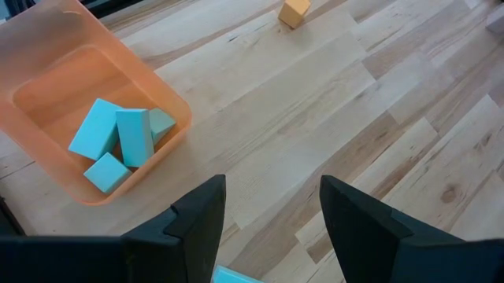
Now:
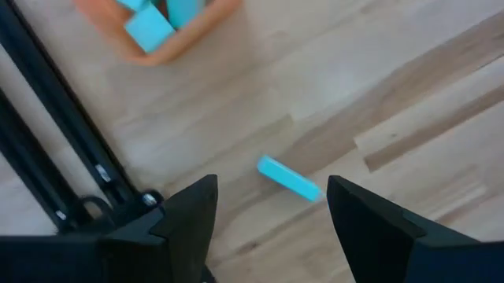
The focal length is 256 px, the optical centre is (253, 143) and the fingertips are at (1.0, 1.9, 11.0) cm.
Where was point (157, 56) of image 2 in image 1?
[114, 194]
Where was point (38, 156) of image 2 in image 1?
out of view
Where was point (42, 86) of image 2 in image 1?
out of view
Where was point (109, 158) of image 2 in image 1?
out of view
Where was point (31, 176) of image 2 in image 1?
out of view
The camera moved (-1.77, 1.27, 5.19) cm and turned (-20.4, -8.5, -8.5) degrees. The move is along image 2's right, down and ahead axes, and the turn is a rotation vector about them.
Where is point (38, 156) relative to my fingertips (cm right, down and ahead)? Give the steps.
Match in image 1: out of view, so can't triangulate
Depth ≈ 23.3 cm
Right of the camera ≈ -19.8 cm
Down from the camera ≈ 1.2 cm
From the fingertips = (right, down, depth) - fingertips = (-19.8, 1.2, 23.3) - (1.0, 1.9, 11.0) = (-20.8, -0.7, 12.3) cm
Between the fingers? no
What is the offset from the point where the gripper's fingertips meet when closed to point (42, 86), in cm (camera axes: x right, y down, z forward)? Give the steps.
Match in image 1: out of view, so can't triangulate
Depth ≈ 22.3 cm
Right of the camera ≈ -18.7 cm
Down from the camera ≈ -5.1 cm
From the fingertips = (right, down, depth) - fingertips = (-18.7, -5.1, 22.3) - (1.0, 1.9, 11.0) = (-19.7, -7.0, 11.3) cm
Between the fingers? no
